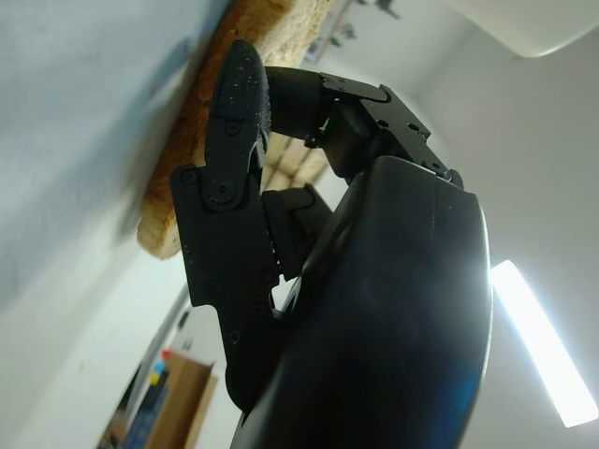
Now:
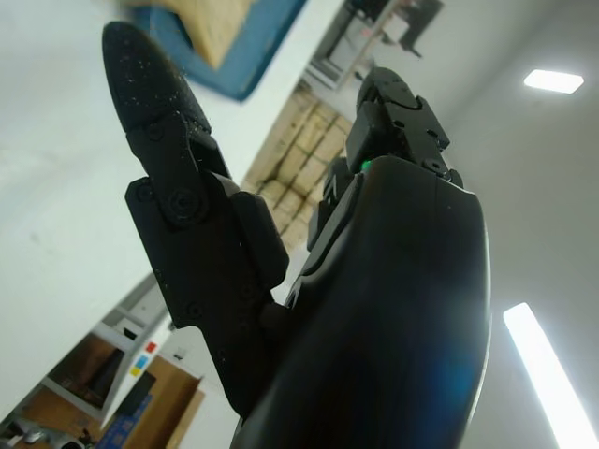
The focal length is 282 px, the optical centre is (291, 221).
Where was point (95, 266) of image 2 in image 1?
[134, 347]
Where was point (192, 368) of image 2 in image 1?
[201, 356]
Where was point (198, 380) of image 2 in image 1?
[210, 366]
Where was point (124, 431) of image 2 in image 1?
[146, 426]
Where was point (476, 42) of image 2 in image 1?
out of view
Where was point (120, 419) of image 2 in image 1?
[141, 415]
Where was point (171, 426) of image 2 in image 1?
[191, 412]
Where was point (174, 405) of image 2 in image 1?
[190, 393]
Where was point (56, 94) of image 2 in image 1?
[122, 296]
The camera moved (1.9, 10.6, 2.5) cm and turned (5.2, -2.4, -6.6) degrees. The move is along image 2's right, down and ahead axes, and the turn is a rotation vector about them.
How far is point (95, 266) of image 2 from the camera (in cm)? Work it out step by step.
Same point in image 1: (134, 347)
Lens distortion: small
Without the rotation = (134, 347) rotated by (-5.2, 2.4, 6.6) degrees = (128, 357)
Shift in y = 357 - 266 = 91 px
Pixels from centre = 357 - 221 = 136 px
Depth = (focal length · move down - pixels from centre · move ahead) / shift = (282 · 10.6 - 136 · 2.5) / 91 = (2989.2 - 340) / 91 = 2649.2 / 91 = 29.1 cm
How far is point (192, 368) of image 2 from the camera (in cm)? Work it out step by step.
Same point in image 1: (201, 356)
Lens distortion: small
Without the rotation = (201, 356) rotated by (-5.2, 2.4, 6.6) degrees = (193, 376)
Shift in y = 376 - 368 = 8 px, too small to triangulate
Estimated depth ≈ 313.2 cm
